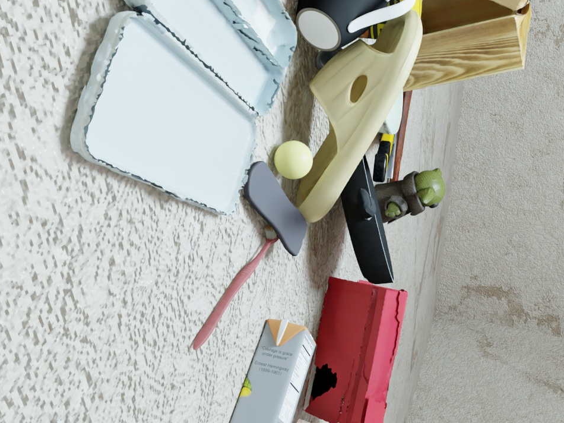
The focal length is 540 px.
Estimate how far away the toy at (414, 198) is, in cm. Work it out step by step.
Opposite edges: (378, 203), (445, 185)
Actual span ≈ 13.3 cm
Span in pixels = √((445 − 378)² + (203 − 185)²) = 69 px
Distance = focal length × actual span ÷ span in pixels = 540 × 13.3 ÷ 69 = 104.1 cm
